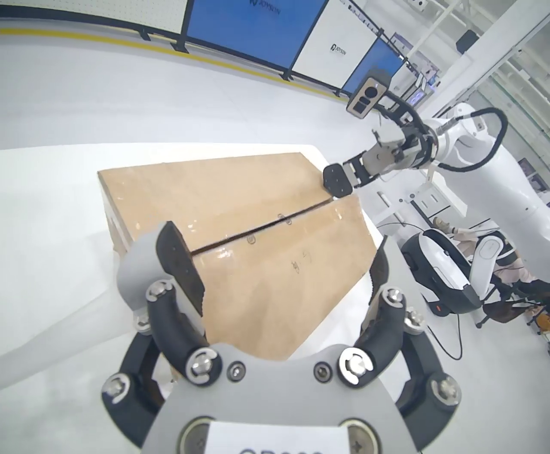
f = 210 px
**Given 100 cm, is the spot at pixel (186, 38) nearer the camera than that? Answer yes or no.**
no

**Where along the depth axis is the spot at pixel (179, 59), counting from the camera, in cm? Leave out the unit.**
177.6

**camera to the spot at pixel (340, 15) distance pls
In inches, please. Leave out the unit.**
90.2

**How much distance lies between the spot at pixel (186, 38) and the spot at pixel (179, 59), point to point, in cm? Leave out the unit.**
27.5

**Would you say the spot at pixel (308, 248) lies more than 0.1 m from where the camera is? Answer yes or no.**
yes

